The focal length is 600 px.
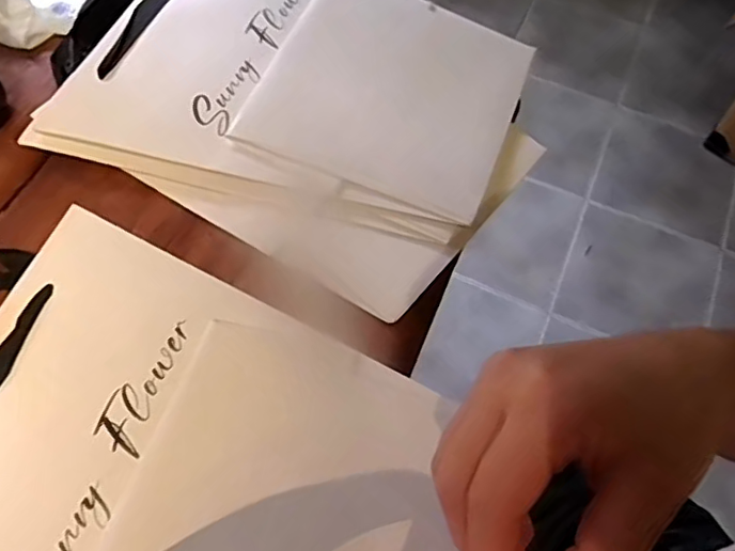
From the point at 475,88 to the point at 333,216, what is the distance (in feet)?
0.591

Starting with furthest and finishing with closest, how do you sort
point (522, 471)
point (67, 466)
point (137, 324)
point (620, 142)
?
point (620, 142)
point (137, 324)
point (67, 466)
point (522, 471)

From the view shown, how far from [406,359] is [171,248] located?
0.619ft

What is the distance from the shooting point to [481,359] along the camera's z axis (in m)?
1.205

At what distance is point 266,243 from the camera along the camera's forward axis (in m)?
0.442

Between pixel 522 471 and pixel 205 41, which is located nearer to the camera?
pixel 522 471

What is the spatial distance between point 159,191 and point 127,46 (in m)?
0.140

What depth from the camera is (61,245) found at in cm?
43.9

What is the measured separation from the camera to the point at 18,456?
0.372 m

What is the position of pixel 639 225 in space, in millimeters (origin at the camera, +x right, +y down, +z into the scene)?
(625, -115, 1382)

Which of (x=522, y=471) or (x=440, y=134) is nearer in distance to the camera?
(x=522, y=471)

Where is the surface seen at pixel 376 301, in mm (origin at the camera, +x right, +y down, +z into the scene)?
(6, 18, 426)

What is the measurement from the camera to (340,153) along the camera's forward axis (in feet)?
1.513

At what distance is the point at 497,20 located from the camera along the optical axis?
5.798ft

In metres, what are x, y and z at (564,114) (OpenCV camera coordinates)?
(0.514, -0.420, 1.558)

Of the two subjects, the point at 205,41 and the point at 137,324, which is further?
the point at 205,41

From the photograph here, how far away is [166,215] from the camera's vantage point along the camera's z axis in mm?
454

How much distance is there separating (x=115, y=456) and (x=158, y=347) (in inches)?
2.81

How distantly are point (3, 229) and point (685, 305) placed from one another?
4.218 feet

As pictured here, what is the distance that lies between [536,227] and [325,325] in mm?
1047

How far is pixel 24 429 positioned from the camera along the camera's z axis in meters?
0.379

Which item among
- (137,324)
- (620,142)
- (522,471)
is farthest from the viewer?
(620,142)

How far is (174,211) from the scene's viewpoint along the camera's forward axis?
45.6 cm
